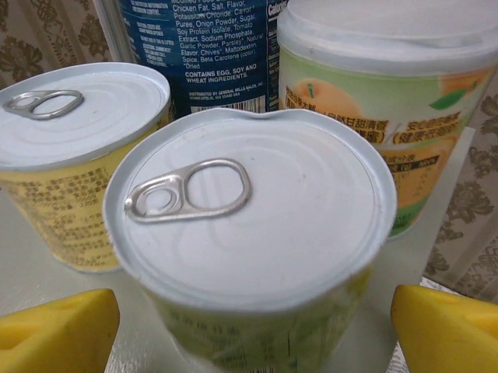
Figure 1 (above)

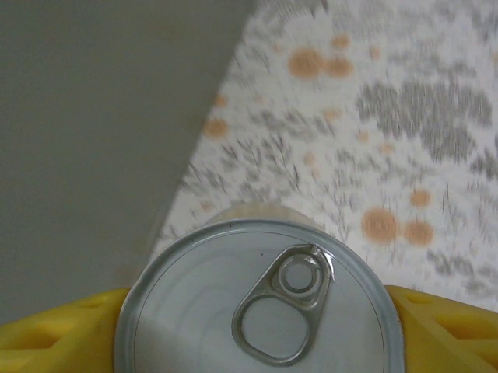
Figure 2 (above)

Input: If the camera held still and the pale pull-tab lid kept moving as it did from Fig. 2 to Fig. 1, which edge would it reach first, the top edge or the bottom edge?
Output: The top edge.
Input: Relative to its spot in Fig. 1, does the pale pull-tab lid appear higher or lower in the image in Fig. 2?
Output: Lower.
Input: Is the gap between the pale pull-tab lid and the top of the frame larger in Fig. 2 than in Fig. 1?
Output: Yes.
